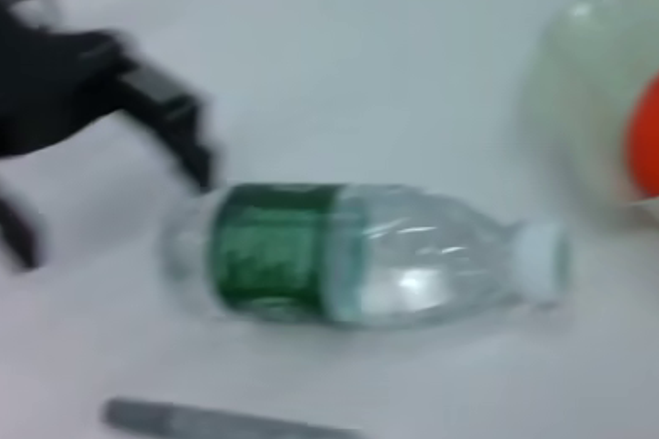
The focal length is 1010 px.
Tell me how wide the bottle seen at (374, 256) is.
0.058 meters
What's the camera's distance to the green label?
0.427 meters
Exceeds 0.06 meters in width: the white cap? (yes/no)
no
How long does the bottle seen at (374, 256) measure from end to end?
0.177 meters
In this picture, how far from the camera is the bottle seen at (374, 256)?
0.420 meters
